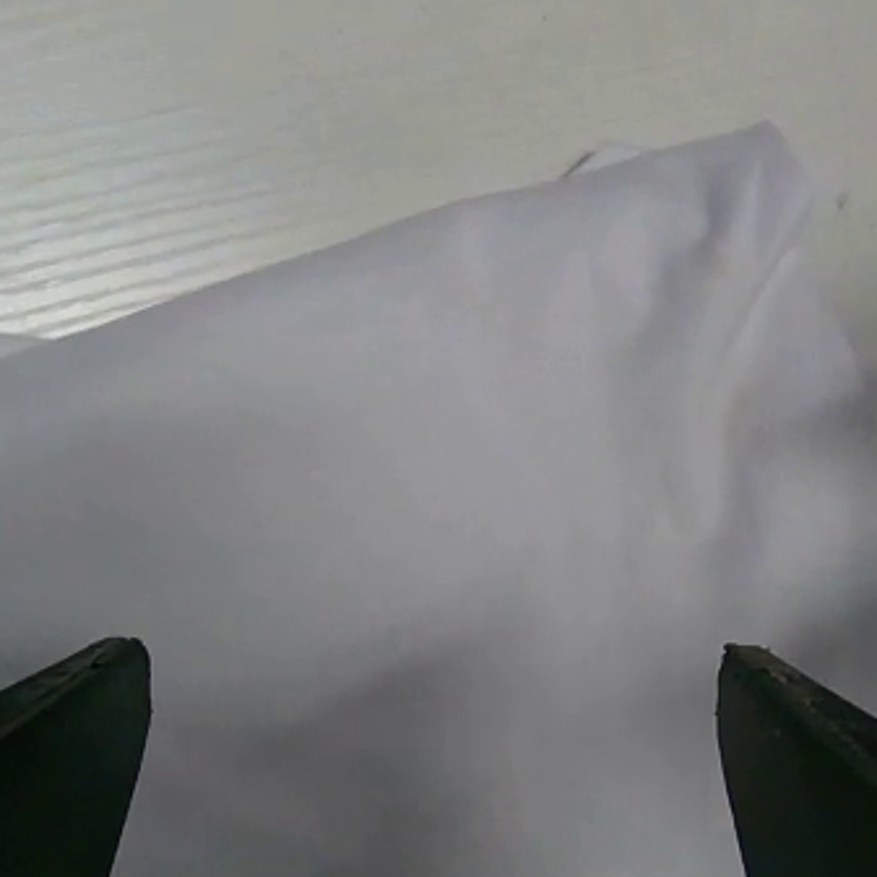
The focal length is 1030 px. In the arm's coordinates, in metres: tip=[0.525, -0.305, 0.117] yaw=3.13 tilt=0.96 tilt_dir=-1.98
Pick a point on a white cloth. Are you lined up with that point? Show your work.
White cloth: at (435, 495)
Going straight down, the gripper lands at: (242, 612)
Error right in the picture ~ 0.049 m
Error up in the picture ~ 0.027 m
Picture right, in the arm's axes = (cos(yaw), sin(yaw)) = (cos(3.13), sin(3.13)) = (-1.000, 0.012)
Picture up, in the arm's axes = (-sin(yaw), cos(yaw)) = (-0.012, -1.000)
Move = error right * picture right + error up * picture up = 0.049 * (-1.000, 0.012) + 0.027 * (-0.012, -1.000) = (-0.049, -0.026) m
New position = tip + move = (0.525, -0.305) + (-0.049, -0.026) = (0.476, -0.331) m
Distance to move = sqrt((-0.049)**2 + (-0.026)**2) = 0.055 m
Lined up (within 0.02 m)? 0.055 >= 0.02, so no
